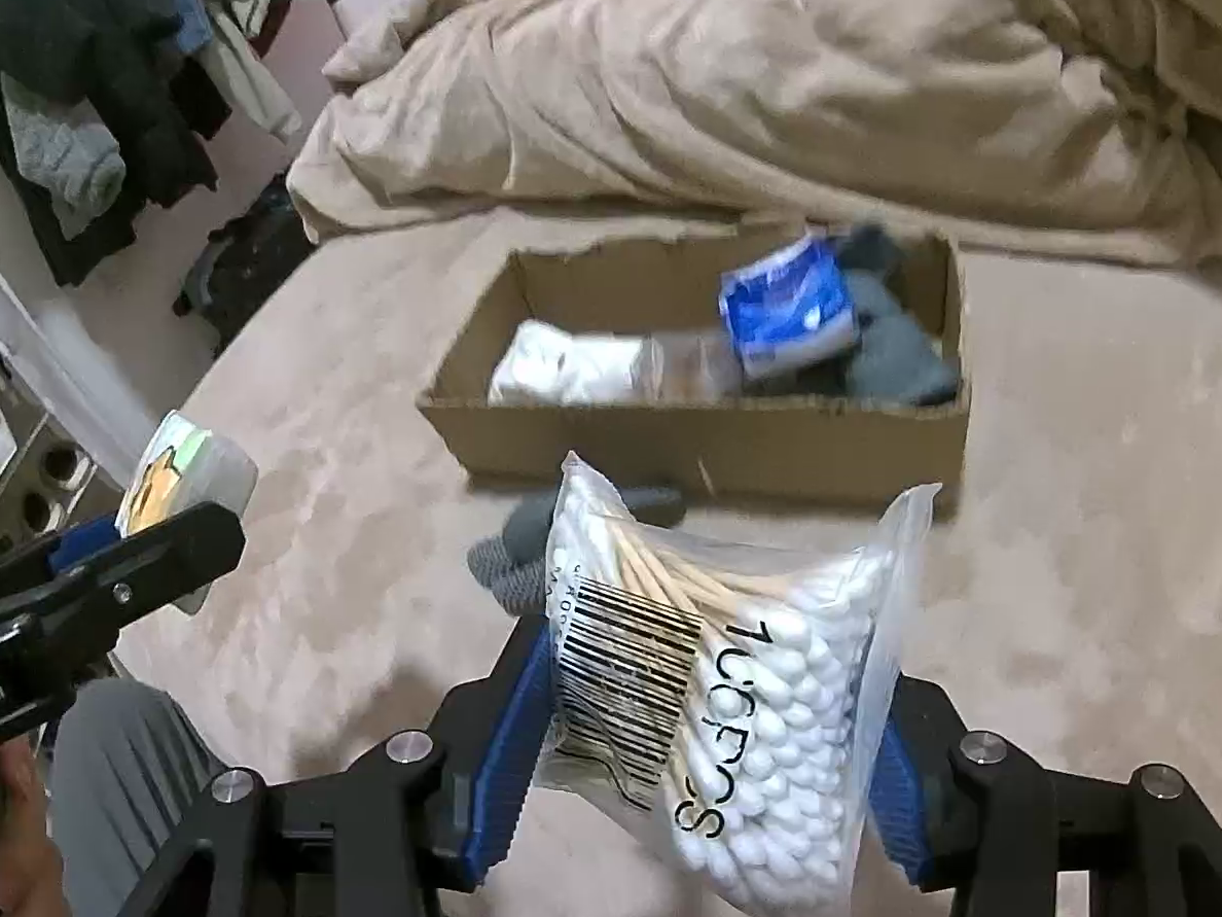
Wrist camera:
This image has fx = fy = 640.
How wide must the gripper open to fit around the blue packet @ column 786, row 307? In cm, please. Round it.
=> 6
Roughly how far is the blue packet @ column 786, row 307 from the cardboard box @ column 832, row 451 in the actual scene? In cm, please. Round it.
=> 7
